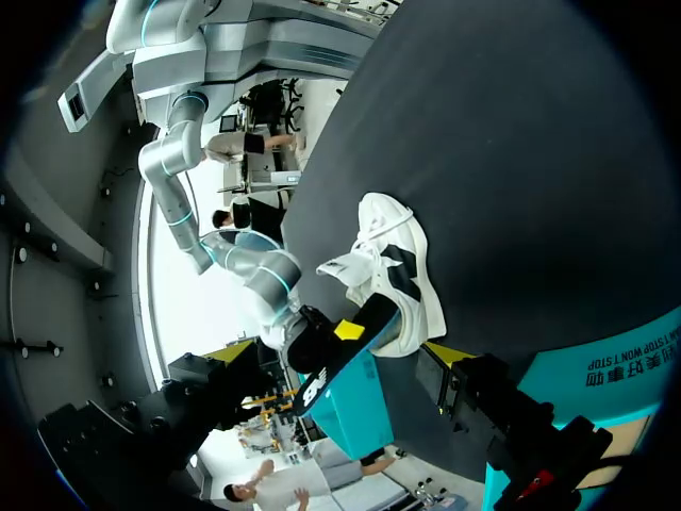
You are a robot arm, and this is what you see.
I'd like to know the distance between the shoe located at (396, 280) and the spot at pixel (333, 88).
(A) 151.6 cm
(B) 260.0 cm
-> B
Given the spot at pixel (327, 419) and the spot at pixel (164, 369), return the one closer to the camera.
(A) the spot at pixel (164, 369)
(B) the spot at pixel (327, 419)
-> B
So how far away from us is the spot at pixel (472, 101) in this picture?
(A) 81.9 cm
(B) 21.0 cm
(C) 41.5 cm
-> B
So how far away from us is the shoe located at (396, 280) in this picture?
(A) 15.3 cm
(B) 7.2 cm
(C) 32.4 cm
-> C
Distance of the spot at pixel (333, 88) from the lens?
(A) 94.1 cm
(B) 200.6 cm
(C) 427.5 cm
(D) 44.2 cm
-> B
The spot at pixel (344, 373) closer than 20 cm to the lens?
(A) No
(B) Yes
-> A
ok so the spot at pixel (487, 256) and the spot at pixel (312, 141), which one is further away from the camera in this shot
(A) the spot at pixel (312, 141)
(B) the spot at pixel (487, 256)
-> A
Tell me the distance between the spot at pixel (164, 369) and the spot at pixel (312, 141).
(A) 390.0 cm
(B) 617.6 cm
-> A
